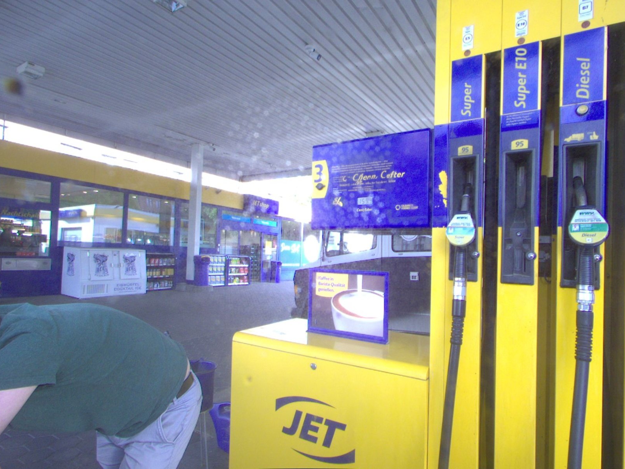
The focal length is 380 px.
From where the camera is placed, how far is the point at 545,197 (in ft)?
3.84

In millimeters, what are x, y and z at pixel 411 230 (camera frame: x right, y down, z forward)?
(387, -15, 1457)

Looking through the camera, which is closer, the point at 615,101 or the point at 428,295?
the point at 615,101

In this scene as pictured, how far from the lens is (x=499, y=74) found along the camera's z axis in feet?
3.71

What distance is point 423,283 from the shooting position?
5.26 meters

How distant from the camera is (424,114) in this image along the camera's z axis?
1195 mm

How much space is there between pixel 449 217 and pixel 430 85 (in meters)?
0.40

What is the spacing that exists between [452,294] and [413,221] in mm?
4217

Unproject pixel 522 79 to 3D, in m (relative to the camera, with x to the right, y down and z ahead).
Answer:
(0.71, -0.50, 1.30)

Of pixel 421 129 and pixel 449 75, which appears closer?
pixel 449 75

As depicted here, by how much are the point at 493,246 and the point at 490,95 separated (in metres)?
0.48

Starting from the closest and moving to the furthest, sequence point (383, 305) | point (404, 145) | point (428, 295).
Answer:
point (404, 145)
point (428, 295)
point (383, 305)

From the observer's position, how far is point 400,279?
5.43m

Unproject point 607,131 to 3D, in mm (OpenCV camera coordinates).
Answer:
(907, -299, 1181)

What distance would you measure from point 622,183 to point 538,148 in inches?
10.1

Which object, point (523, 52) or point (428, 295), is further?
point (428, 295)

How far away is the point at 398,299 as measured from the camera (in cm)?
546

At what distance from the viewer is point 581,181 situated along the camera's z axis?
4.76ft

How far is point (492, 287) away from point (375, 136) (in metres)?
4.05

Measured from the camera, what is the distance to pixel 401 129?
132 centimetres

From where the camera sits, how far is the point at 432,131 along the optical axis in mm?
1216

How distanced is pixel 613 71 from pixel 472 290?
4.11m

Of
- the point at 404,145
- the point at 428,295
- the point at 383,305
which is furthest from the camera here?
the point at 383,305
